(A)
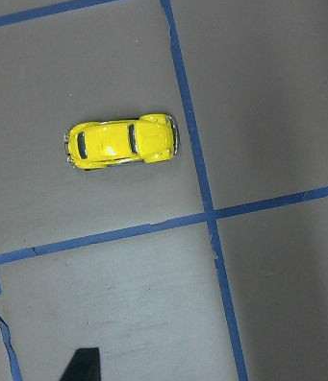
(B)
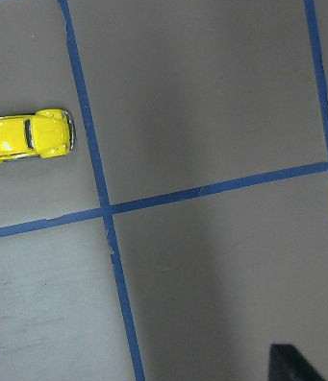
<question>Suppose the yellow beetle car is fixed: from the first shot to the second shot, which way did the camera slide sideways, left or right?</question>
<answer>right</answer>
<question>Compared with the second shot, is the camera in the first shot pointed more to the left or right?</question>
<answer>left</answer>
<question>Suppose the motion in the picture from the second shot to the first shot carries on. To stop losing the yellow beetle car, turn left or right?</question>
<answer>right</answer>
